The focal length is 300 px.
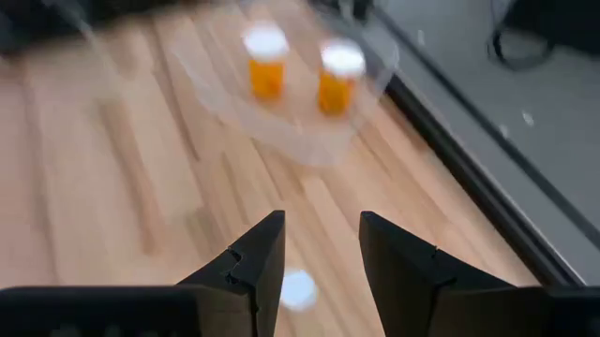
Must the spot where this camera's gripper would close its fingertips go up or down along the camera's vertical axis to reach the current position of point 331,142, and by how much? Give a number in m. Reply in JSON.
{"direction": "up", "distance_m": 0.049}

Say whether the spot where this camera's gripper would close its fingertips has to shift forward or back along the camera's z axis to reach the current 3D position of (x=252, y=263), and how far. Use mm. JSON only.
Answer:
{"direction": "back", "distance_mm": 42}

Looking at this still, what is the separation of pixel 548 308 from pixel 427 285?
27mm

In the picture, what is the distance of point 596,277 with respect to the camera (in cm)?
28.3

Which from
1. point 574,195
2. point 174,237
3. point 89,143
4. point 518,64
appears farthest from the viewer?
point 518,64

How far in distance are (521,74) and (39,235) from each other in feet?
6.808

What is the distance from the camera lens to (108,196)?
0.974 ft

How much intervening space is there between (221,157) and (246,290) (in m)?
0.283

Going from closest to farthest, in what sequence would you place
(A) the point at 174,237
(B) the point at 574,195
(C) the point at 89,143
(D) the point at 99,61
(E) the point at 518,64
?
(A) the point at 174,237 → (C) the point at 89,143 → (D) the point at 99,61 → (B) the point at 574,195 → (E) the point at 518,64

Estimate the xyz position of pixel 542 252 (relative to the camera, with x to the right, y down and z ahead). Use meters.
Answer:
(0.236, 0.080, 0.290)

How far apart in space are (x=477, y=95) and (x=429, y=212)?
1520 mm

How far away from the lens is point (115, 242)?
275mm

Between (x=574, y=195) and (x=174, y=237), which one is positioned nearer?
(x=174, y=237)

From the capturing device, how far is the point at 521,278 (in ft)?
0.944

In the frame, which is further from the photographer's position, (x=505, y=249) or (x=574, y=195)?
(x=574, y=195)

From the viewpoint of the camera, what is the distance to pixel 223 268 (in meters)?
0.064

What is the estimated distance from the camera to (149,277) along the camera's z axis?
0.263m

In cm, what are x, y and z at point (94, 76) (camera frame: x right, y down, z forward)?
(-25.0, -11.5, 37.1)

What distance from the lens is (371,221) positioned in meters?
0.095

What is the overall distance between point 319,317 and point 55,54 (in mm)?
444

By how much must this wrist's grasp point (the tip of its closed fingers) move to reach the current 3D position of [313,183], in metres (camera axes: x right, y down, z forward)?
(0.006, -0.004, 0.210)

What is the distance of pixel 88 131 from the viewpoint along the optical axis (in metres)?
0.332

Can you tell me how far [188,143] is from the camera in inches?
13.12

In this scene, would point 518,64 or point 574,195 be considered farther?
point 518,64

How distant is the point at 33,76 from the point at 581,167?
1.890 meters

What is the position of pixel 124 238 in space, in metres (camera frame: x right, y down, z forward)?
(-0.159, 0.063, 0.278)

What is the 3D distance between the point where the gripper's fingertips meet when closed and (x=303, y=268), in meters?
0.183
